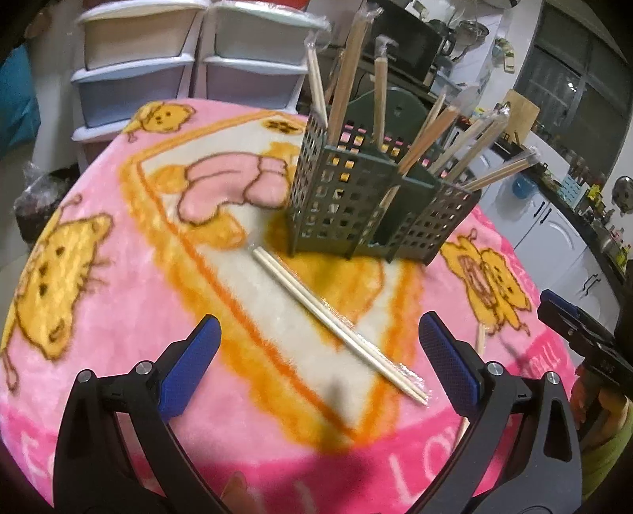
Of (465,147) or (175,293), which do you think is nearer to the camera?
(175,293)

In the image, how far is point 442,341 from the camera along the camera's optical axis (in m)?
0.08

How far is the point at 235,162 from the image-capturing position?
310 millimetres

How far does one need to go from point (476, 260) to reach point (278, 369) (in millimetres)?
341

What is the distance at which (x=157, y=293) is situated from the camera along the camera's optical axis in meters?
0.15

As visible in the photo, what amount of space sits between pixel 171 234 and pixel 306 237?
12.6 centimetres

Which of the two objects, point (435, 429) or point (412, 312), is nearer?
point (435, 429)

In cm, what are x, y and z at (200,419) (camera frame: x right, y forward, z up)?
(-6.9, 10.9, -10.0)

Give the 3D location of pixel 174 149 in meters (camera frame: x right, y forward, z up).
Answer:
(-0.211, 0.297, 0.154)

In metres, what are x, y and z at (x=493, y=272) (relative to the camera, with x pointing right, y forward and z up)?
(0.292, 0.323, -0.033)

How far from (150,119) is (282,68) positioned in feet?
1.30

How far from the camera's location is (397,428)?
0.14 meters

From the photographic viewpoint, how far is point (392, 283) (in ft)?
0.78

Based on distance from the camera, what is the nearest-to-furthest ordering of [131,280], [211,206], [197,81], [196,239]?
[131,280], [196,239], [211,206], [197,81]

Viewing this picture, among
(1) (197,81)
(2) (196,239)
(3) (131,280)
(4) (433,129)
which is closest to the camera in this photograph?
(4) (433,129)

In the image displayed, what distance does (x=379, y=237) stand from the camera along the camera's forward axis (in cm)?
24.3

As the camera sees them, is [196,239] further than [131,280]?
Yes

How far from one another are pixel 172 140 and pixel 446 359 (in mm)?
432

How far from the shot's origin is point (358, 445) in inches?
4.81

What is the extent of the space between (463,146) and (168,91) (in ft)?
2.25

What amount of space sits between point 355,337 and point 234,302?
0.314 feet

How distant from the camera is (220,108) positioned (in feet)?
1.51

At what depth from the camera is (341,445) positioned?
0.396 feet
